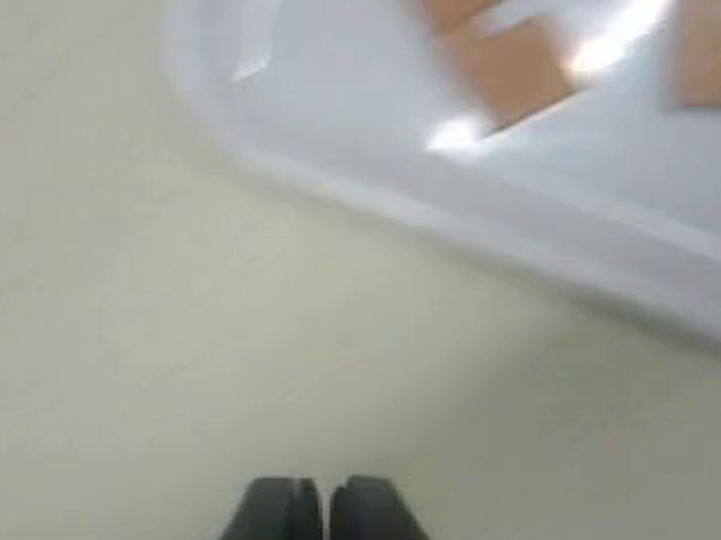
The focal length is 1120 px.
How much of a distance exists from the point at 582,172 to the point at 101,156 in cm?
11.3

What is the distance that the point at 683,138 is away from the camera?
24.3 cm

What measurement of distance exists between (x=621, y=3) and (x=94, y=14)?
12.1 cm

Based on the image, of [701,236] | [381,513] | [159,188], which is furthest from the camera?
[159,188]

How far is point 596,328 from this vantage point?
250 millimetres

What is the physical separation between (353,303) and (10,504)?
0.104 meters

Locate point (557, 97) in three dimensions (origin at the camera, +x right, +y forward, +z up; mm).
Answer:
(42, 245, 37)

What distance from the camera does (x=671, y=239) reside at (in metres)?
0.244

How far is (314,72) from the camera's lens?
0.846ft

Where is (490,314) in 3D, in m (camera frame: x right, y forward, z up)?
(0.029, 0.255, -0.010)

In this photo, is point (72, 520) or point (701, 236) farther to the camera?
point (72, 520)

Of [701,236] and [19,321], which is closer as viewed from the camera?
[701,236]

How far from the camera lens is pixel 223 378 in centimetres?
26.9

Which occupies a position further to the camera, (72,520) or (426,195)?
(72,520)

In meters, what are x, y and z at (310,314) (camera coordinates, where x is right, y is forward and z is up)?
(-0.012, 0.263, -0.010)

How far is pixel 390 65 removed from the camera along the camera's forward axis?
25.4cm

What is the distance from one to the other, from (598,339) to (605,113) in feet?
0.162

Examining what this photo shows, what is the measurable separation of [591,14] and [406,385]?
91 mm

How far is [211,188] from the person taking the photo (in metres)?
0.266

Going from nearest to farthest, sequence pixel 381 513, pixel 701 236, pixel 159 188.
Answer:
1. pixel 381 513
2. pixel 701 236
3. pixel 159 188

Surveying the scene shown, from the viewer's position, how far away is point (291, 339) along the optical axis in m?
0.265

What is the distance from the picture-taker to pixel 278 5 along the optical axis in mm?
258

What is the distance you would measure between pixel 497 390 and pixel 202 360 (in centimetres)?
7.1
